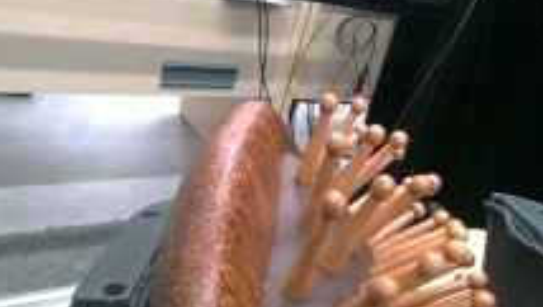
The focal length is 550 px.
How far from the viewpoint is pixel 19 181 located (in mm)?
1468

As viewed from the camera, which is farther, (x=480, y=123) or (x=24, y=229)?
(x=480, y=123)

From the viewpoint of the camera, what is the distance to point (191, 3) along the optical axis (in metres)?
1.32

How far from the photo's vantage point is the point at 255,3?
1.40 m

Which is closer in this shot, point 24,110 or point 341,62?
point 341,62

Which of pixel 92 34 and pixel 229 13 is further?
pixel 229 13

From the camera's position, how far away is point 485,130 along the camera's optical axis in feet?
4.75

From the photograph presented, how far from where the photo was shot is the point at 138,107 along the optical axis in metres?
2.05

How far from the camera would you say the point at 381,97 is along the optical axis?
1397mm

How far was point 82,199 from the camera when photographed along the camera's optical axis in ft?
4.83

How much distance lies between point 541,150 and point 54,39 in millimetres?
1159

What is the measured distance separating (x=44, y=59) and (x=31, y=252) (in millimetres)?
430

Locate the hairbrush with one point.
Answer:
(219,282)

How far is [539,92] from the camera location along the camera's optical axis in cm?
135.1

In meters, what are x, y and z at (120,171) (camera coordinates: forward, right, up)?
(1.635, -0.444, -0.055)

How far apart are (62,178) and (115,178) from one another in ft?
0.47

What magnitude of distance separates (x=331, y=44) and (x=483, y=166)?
53.9cm

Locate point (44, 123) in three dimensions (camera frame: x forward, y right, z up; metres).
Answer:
(1.780, -0.722, 0.094)
